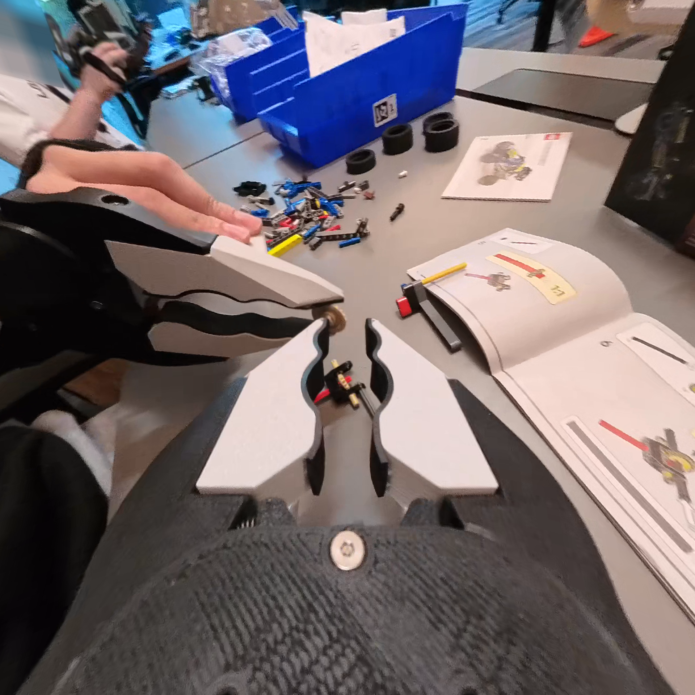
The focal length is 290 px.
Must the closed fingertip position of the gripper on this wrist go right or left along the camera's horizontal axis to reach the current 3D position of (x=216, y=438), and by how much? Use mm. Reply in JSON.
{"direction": "left", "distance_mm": 33}

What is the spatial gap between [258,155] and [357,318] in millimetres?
483

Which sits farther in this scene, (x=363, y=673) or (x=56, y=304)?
(x=56, y=304)

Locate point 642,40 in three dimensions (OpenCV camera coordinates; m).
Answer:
(2.092, -2.174, 2.067)

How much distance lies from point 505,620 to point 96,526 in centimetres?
30.4

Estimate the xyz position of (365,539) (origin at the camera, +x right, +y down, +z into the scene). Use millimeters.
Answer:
(3, 34, 51)

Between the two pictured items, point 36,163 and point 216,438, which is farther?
point 36,163

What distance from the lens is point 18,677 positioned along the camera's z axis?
157 mm

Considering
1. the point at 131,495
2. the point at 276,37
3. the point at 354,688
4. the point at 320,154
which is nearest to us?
the point at 354,688

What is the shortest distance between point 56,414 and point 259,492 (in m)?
0.44

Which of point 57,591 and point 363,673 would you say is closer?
point 363,673

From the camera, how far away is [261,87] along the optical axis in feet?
1.67

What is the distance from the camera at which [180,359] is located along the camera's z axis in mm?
170

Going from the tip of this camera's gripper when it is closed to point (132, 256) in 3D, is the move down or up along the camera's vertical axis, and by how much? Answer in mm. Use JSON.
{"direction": "up", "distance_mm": 24}

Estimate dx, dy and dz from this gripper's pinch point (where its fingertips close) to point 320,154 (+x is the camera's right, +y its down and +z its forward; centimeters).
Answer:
(-4.1, -27.6, 28.6)

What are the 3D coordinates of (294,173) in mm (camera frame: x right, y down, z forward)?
(-85, -276, 464)

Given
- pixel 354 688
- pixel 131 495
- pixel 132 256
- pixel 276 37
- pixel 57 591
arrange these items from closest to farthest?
pixel 354 688 < pixel 131 495 < pixel 132 256 < pixel 57 591 < pixel 276 37

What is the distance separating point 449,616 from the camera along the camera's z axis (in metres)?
0.04

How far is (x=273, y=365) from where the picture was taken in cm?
9.9

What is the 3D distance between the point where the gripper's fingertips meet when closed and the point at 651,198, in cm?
25.4

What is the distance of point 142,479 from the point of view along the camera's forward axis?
64 millimetres

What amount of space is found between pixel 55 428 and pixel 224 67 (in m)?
0.75

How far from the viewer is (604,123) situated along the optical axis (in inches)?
13.33

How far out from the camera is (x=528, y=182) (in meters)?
0.30

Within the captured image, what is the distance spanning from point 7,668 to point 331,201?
0.45m

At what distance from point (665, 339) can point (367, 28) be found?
25.76 inches

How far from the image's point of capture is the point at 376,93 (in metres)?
0.42
